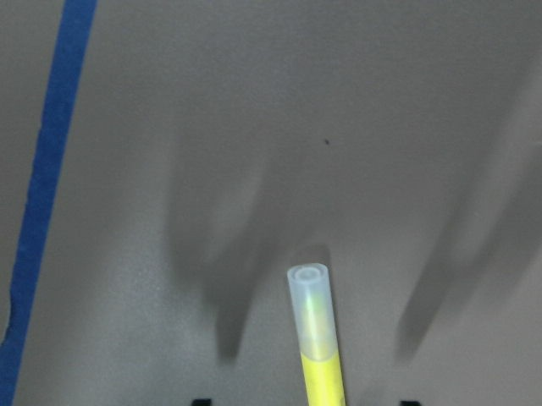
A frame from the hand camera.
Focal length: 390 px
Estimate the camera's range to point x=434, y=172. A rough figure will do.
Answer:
Approximately 6 in.
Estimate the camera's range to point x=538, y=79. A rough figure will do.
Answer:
Approximately 5 in.
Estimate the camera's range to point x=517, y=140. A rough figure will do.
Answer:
Approximately 6 in.
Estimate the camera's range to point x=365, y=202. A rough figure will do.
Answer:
Approximately 6 in.
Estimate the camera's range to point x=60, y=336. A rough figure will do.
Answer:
Approximately 6 in.
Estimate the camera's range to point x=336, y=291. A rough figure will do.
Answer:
Approximately 6 in.
